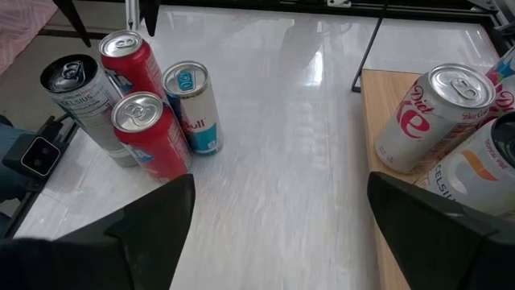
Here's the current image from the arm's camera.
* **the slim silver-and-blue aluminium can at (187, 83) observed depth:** 27.9 cm
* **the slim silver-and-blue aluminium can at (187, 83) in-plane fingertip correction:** Left: 8.5 cm, up: 1.9 cm
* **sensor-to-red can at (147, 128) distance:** 26.1 cm
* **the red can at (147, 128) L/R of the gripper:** Left
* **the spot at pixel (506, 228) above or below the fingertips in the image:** Below
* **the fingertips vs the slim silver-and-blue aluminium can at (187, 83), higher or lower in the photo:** Lower
